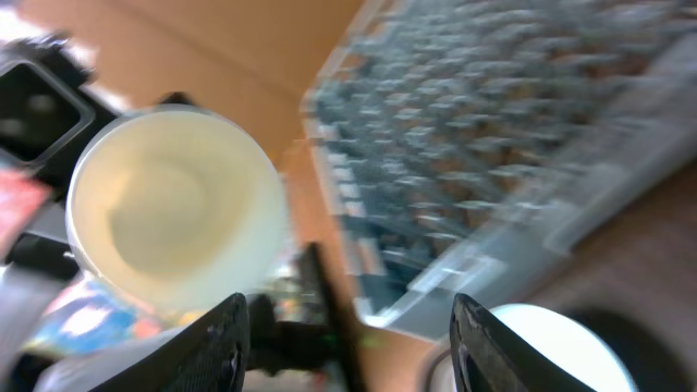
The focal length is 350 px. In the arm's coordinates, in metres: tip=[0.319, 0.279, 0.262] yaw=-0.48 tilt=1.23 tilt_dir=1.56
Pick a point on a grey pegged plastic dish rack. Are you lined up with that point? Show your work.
Grey pegged plastic dish rack: at (492, 142)
Spot straight below the gripper: (668, 382)
Error right in the image ~ -0.066 m
Error up in the image ~ 0.250 m
Image right, in the arm's axes = (cos(yaw), sin(yaw)) = (cos(-0.48), sin(-0.48)) = (0.887, -0.462)
Image up, in the arm's axes = (-sin(yaw), cos(yaw)) = (0.462, 0.887)
Move = error right * image right + error up * image up = -0.066 * (0.887, -0.462) + 0.250 * (0.462, 0.887) = (0.057, 0.252) m
Target = tip + move = (0.319, 0.279) + (0.057, 0.252) = (0.376, 0.531) m
Length of the move = sqrt(0.057**2 + 0.252**2) = 0.258 m
Lined up (within 0.02 m)? 0.258 >= 0.02, so no
